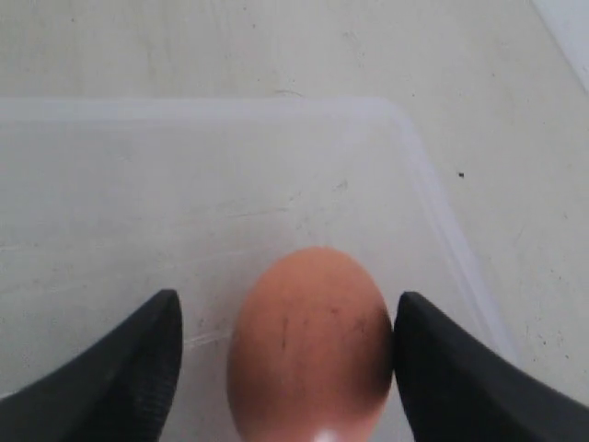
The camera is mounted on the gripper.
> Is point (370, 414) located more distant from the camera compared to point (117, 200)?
No
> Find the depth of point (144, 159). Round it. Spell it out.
Six inches
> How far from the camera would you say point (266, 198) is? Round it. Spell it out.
Seven inches
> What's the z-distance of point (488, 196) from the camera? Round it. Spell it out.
Nine inches
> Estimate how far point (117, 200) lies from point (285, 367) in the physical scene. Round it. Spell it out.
Three inches
